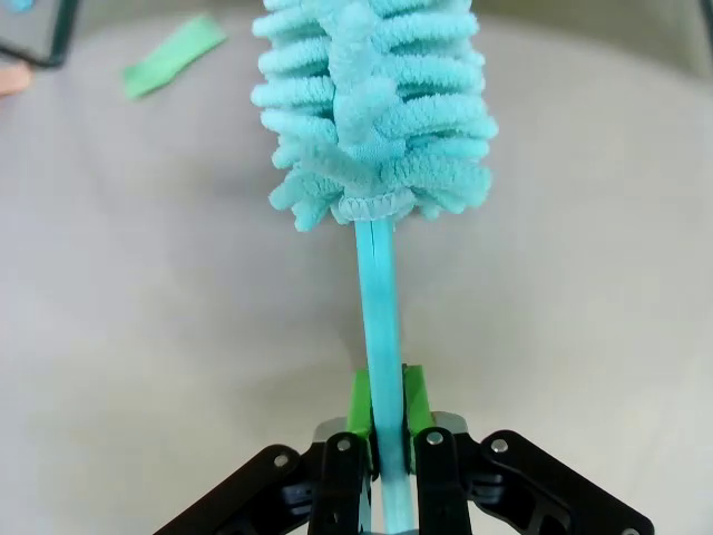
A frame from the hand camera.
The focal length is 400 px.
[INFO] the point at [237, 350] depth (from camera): 0.18 m
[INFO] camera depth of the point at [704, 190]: 0.18 m
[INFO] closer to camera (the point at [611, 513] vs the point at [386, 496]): the point at [611, 513]
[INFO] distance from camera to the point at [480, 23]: 0.16 m
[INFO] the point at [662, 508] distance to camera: 0.22 m
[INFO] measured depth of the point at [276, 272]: 0.17 m
